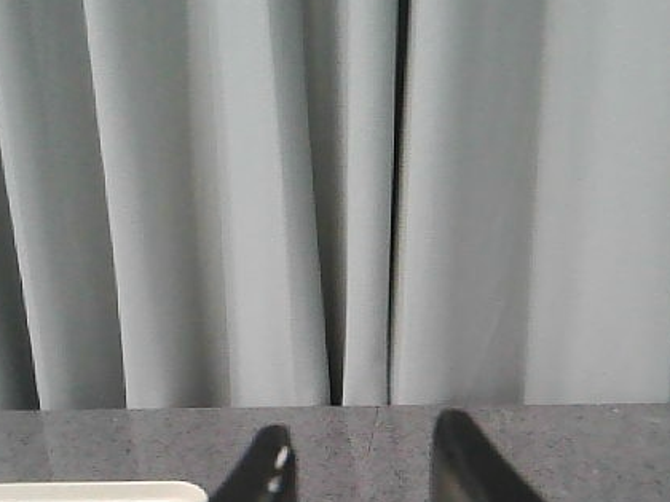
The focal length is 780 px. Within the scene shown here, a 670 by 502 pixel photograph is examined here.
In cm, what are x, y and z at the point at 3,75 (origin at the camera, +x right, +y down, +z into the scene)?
(-27.3, -14.5, 66.3)

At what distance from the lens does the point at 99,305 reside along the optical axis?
738mm

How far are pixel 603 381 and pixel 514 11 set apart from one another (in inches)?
12.63

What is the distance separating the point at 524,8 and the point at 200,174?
0.304 meters

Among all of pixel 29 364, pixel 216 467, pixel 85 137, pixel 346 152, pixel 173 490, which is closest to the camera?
pixel 173 490

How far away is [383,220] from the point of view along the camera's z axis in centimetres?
65.3

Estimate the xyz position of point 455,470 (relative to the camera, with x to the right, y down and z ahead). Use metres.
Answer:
(0.014, 0.026, 0.094)

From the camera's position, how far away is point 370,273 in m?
0.662

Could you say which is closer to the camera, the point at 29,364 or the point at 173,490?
the point at 173,490

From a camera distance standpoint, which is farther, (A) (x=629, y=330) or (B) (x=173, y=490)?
(A) (x=629, y=330)

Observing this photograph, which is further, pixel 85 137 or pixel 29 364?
pixel 29 364

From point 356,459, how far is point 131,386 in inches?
9.59

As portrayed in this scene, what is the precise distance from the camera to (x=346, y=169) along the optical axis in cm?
65.3

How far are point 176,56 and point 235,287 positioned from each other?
7.99 inches

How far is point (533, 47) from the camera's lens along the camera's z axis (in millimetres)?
638

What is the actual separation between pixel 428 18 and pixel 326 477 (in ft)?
1.165

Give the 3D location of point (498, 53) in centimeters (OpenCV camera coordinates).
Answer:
(13.2, -16.0, 63.6)

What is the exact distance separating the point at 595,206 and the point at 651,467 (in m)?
0.213

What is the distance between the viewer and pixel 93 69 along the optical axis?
645 mm

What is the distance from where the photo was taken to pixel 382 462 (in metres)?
0.580

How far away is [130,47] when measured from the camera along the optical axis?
0.649 metres

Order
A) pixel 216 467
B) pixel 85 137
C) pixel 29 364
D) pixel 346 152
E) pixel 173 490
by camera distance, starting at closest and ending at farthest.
pixel 173 490
pixel 216 467
pixel 346 152
pixel 85 137
pixel 29 364

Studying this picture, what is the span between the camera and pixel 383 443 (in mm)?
612
